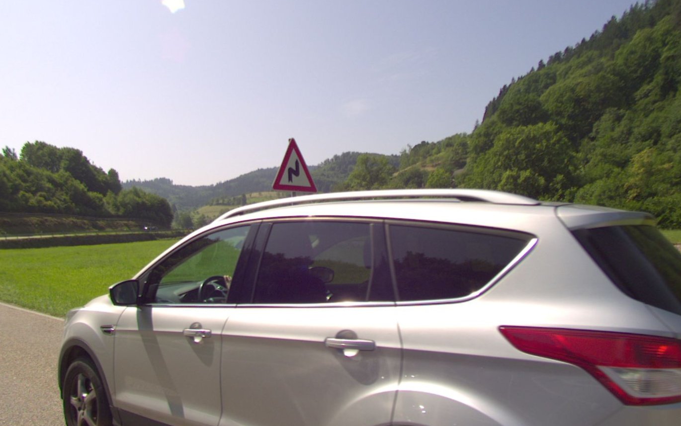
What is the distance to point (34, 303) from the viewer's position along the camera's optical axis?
11100mm

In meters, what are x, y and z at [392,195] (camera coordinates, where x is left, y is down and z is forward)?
(-0.22, -0.08, 2.17)

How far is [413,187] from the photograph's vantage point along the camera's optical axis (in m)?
2.14

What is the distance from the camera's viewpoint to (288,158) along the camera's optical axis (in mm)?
6743

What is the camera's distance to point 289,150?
6.80 metres

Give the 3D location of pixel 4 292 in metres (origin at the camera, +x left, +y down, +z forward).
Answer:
(10.16, 2.31, 14.24)

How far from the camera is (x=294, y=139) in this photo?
689 centimetres

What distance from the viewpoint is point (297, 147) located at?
6929mm

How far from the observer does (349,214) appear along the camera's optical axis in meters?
2.27

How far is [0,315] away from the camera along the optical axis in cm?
932

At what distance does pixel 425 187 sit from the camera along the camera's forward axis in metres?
2.10
